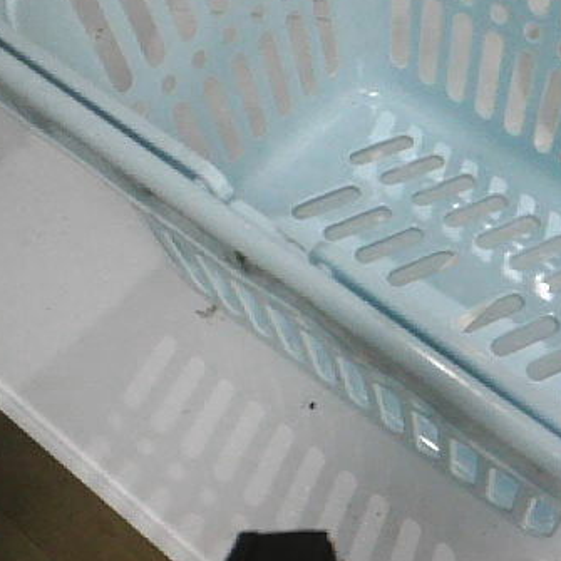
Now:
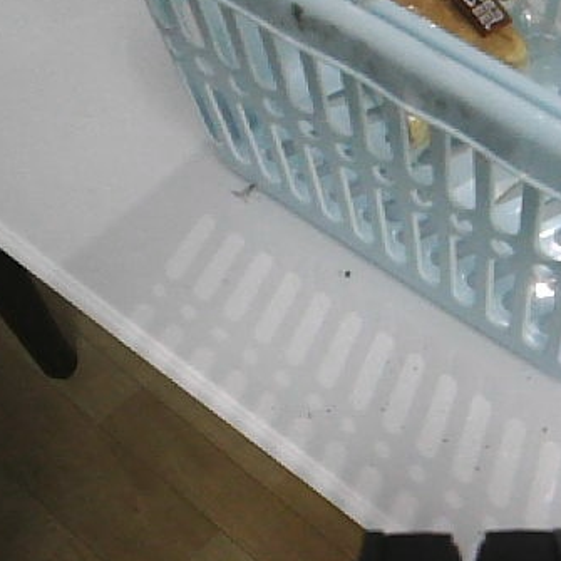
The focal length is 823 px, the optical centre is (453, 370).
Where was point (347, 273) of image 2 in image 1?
[311, 405]
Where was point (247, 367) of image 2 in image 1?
[204, 510]
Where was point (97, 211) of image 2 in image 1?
[55, 331]
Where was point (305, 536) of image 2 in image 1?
out of view
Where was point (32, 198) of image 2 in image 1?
out of view
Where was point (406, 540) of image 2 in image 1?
on the gripper
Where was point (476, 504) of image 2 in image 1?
out of view
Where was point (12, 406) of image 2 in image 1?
out of view
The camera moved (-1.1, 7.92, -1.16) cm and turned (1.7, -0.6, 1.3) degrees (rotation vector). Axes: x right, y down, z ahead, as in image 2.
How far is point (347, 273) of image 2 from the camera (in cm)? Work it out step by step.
Same point in image 1: (311, 405)
Lens distortion: small
With the camera's turn undone = (311, 405) rotated by (-1.7, 0.6, -1.3) degrees = (321, 433)
Disparity in y = 433 - 273 = 160 px
Pixels from centre = 433 - 370 = 63 px
Depth = (focal length · move down - pixels from centre · move ahead) / disparity = (823 · 7.92 - 63 · (-1.16)) / 160 = (6518.16 - (-73.08)) / 160 = 6591.24 / 160 = 41.2 cm
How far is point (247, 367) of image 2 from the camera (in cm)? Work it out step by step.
Same point in image 1: (204, 510)
Lens distortion: small
With the camera's turn undone = (204, 510) rotated by (-1.7, 0.6, -1.3) degrees = (216, 540)
Disparity in y = 540 - 367 = 173 px
Pixels from centre = 540 - 370 = 170 px
Depth = (focal length · move down - pixels from centre · move ahead) / disparity = (823 · 7.92 - 170 · (-1.16)) / 173 = (6518.16 - (-197.2)) / 173 = 6715.36 / 173 = 38.8 cm
